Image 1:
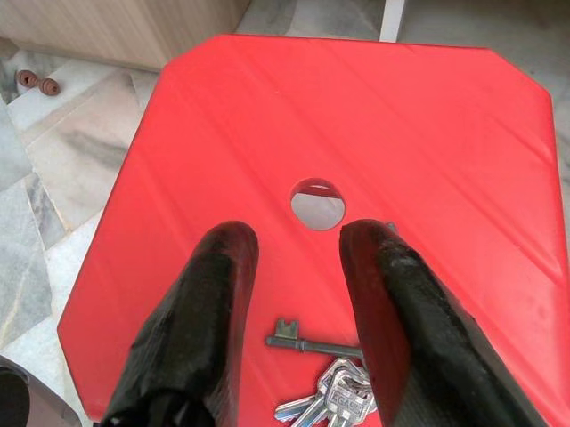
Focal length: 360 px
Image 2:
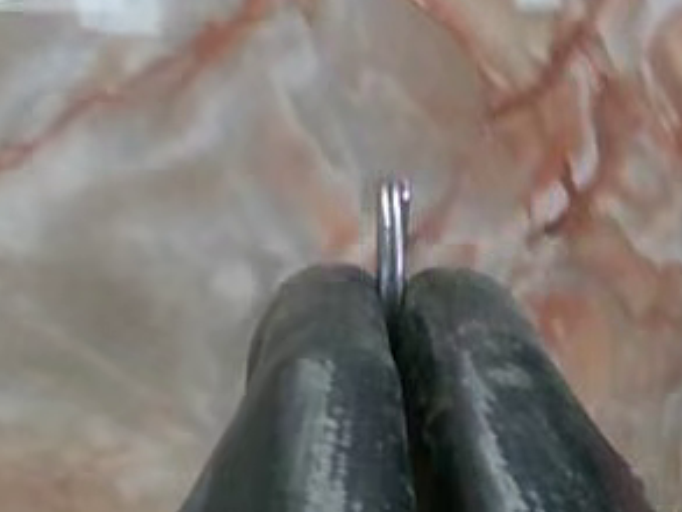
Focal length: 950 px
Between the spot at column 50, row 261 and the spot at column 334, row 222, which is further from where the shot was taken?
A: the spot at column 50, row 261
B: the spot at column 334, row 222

B

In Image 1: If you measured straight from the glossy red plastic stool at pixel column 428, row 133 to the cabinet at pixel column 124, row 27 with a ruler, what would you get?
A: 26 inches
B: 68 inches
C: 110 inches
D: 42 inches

A

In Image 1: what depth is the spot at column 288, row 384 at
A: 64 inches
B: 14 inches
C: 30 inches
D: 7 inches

D

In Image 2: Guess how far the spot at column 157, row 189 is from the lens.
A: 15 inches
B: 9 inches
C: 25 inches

A

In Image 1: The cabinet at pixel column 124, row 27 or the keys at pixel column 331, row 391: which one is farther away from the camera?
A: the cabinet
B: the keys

A

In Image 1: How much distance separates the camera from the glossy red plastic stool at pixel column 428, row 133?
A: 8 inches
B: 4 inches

A

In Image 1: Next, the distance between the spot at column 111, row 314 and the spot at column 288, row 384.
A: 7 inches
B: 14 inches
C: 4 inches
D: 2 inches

C

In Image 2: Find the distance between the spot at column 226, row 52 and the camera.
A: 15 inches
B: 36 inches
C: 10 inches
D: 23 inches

A

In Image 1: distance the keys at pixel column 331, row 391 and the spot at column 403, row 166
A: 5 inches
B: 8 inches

A

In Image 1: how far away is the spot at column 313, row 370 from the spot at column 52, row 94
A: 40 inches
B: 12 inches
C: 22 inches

A

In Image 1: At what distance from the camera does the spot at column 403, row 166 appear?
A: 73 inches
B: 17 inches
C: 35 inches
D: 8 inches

D

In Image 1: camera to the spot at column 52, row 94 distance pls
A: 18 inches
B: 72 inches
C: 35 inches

C

